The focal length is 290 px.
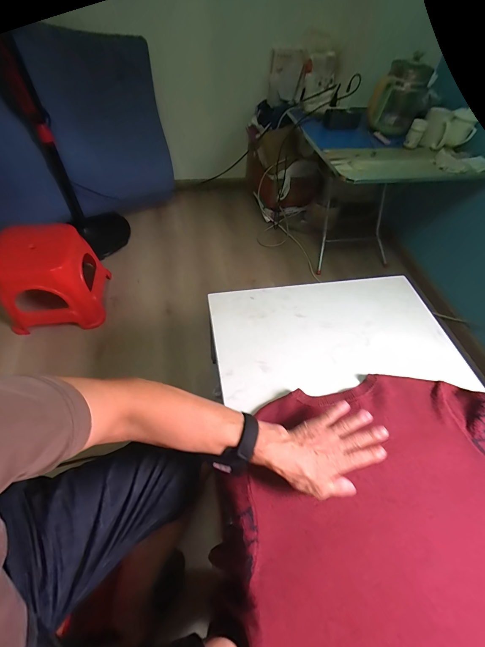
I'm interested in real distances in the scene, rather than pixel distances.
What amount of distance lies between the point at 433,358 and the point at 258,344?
34.7cm

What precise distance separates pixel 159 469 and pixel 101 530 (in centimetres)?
10.8

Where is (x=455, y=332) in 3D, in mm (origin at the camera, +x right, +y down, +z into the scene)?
(860, 35, 1157)

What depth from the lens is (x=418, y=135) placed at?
963 mm

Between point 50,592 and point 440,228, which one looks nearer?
point 50,592

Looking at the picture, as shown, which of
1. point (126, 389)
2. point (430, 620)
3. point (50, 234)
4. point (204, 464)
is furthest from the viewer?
point (50, 234)

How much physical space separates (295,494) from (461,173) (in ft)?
3.46

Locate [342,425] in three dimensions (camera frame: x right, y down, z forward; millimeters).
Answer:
(154, 157, 440)

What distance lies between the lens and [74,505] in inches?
16.53

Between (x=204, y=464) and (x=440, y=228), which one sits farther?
(x=440, y=228)

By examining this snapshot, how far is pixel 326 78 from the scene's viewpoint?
4.117 ft

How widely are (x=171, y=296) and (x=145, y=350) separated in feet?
0.79

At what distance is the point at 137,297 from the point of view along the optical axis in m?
1.17

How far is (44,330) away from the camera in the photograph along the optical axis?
1.02 metres

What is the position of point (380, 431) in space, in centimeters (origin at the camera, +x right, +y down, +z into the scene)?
(21.0, 16.4, 43.5)

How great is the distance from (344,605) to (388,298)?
56.5 centimetres

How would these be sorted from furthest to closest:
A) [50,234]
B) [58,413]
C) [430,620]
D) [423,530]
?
[50,234] > [423,530] > [430,620] > [58,413]

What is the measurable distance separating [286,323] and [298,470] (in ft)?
0.99

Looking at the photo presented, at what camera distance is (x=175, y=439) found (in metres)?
0.32

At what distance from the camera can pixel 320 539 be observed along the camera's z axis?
39.2 cm

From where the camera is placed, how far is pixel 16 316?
965mm

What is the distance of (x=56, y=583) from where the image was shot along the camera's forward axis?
14.95 inches

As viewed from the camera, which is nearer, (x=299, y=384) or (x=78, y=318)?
(x=299, y=384)
